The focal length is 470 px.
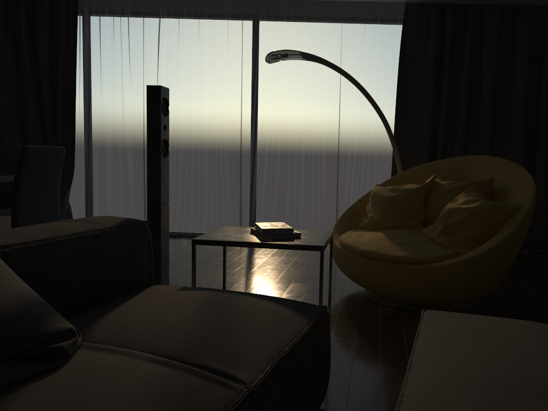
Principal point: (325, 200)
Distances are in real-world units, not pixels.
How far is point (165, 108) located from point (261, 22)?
3.17 metres

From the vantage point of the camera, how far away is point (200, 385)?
1.09 m

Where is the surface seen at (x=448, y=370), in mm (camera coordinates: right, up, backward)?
(317, -437, -1216)

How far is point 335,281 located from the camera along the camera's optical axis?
3639mm

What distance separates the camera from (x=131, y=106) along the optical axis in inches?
208

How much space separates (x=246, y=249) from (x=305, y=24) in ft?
8.26

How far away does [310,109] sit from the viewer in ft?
17.2

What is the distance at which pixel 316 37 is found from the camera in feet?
17.0

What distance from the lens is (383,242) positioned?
306 cm

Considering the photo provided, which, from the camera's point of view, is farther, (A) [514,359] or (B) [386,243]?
(B) [386,243]

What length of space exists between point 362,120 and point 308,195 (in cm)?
103

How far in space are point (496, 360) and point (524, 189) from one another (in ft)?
6.49

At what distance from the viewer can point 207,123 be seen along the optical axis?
5290mm

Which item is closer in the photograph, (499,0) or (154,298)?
(154,298)

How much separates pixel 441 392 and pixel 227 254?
360 centimetres

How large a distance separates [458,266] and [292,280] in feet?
4.67

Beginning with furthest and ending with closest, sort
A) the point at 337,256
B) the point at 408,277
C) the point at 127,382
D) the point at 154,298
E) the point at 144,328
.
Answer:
the point at 337,256 > the point at 408,277 > the point at 154,298 > the point at 144,328 > the point at 127,382

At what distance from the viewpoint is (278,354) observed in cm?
134

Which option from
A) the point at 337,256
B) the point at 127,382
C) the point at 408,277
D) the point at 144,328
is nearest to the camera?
the point at 127,382

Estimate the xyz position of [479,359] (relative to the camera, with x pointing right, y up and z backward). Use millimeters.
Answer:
(409, -423, -1255)

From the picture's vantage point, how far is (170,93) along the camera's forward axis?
5.24 meters

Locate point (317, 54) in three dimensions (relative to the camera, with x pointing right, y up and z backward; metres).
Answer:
(-0.09, 1.62, -5.22)
